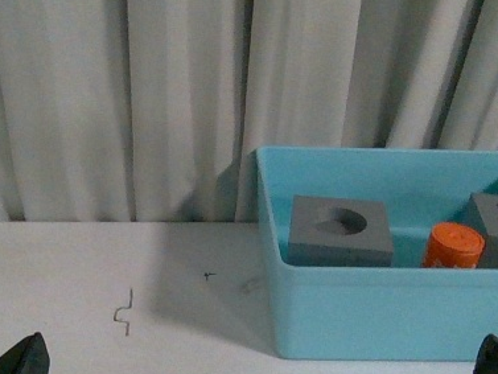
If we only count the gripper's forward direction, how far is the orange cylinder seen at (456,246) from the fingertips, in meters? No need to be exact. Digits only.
0.30

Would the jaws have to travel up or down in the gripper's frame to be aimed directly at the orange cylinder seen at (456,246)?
down

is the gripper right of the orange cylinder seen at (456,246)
no

